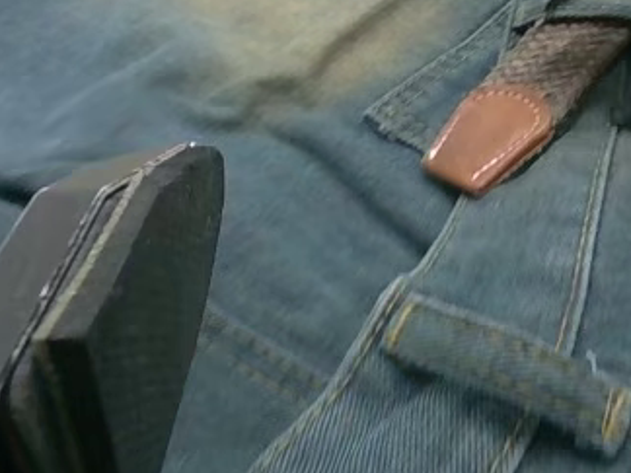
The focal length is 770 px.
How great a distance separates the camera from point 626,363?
0.163m

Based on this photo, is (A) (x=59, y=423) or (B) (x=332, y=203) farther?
(B) (x=332, y=203)

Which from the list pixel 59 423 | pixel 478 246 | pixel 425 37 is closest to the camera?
pixel 59 423

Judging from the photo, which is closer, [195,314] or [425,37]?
[195,314]

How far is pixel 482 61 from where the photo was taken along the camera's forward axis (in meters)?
0.258

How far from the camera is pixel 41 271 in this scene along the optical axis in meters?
0.069

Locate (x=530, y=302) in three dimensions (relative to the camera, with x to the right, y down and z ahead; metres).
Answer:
(0.051, 0.016, 0.179)

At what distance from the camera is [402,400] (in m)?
0.172

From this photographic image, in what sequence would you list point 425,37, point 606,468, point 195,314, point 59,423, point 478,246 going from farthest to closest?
1. point 425,37
2. point 478,246
3. point 606,468
4. point 195,314
5. point 59,423

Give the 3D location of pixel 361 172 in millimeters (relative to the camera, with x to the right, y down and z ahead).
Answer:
(13, -19, 227)

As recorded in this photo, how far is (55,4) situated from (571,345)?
24.6 centimetres

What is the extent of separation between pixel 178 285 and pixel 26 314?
0.066 feet

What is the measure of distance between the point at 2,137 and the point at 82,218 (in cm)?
19.7

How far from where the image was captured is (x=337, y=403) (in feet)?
0.575

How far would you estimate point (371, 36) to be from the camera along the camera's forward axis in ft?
0.902

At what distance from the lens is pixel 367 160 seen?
0.230 metres

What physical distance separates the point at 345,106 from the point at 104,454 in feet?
0.627

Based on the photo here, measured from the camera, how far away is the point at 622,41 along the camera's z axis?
23.2 cm

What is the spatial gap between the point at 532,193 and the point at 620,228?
0.086 feet

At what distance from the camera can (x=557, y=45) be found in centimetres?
23.5

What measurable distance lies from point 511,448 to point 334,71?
0.486ft

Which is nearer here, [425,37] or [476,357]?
[476,357]

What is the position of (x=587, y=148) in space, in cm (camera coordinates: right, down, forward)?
(7.8, -2.5, 21.5)
